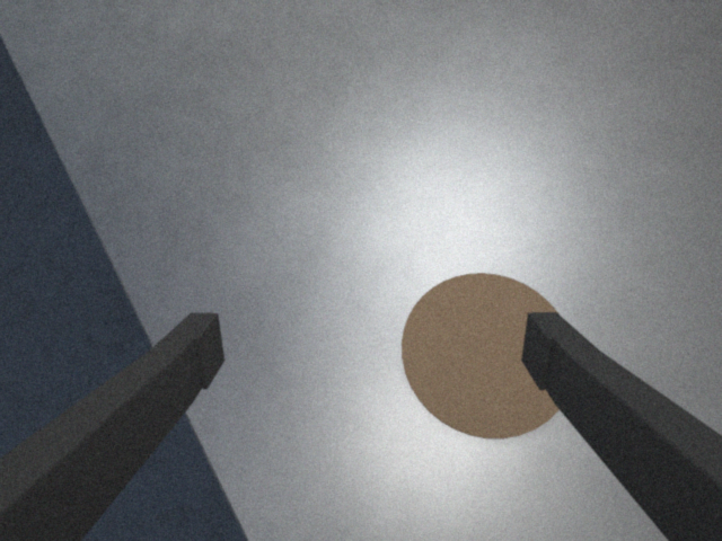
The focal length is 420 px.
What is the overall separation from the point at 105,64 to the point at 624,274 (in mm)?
528

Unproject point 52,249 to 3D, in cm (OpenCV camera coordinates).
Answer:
(-89.0, -6.0, 120.3)

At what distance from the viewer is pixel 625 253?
0.914ft

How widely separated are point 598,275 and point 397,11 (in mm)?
324

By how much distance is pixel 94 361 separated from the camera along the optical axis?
3.382ft

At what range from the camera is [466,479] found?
234 mm

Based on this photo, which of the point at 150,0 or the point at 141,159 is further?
the point at 150,0

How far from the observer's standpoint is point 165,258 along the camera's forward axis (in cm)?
32.6

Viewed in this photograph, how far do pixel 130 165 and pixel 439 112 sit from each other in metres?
0.28

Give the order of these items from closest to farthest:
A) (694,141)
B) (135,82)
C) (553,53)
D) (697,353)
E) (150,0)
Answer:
1. (697,353)
2. (694,141)
3. (553,53)
4. (135,82)
5. (150,0)

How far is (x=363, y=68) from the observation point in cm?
39.0

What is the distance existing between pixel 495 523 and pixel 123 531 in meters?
0.93

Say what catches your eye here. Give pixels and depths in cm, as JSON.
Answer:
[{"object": "coaster", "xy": [476, 355], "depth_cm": 25.8}]

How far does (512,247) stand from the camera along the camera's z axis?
0.955 ft

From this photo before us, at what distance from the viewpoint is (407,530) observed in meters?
0.23

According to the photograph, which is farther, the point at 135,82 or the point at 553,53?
the point at 135,82

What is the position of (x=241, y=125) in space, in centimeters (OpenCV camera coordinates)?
(-10.8, -13.2, 37.9)

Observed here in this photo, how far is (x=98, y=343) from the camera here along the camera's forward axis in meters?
1.05
